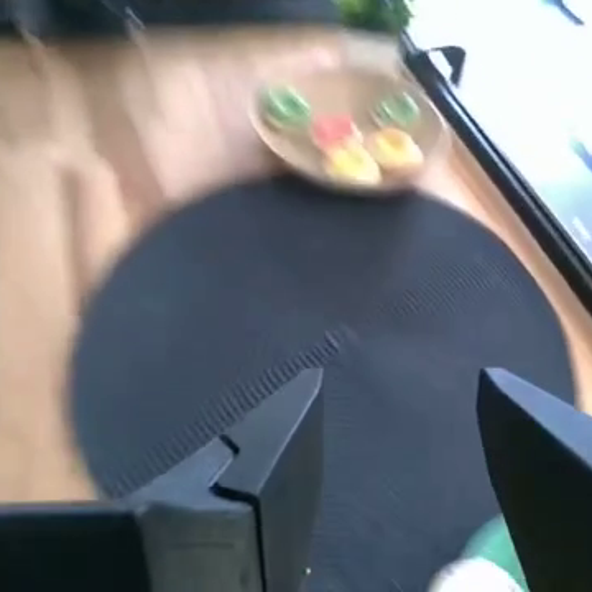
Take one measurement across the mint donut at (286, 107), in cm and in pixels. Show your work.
Physical size ≈ 4.8 cm
Edge pixels: (263, 107), (309, 107)
Size in the image = 309 - 263 = 46 px
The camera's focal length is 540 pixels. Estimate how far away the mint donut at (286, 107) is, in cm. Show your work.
Distance from the camera = focal length × physical size / size in the image = 540 × 4.8 / 46 = 56.3 cm
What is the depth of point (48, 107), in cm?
51.5
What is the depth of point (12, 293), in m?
0.392
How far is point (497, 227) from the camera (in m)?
0.523
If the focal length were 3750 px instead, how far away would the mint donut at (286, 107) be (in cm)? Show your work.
Distance from the camera = focal length × physical size / size in the image = 3750 × 4.8 / 46 = 391.3 cm
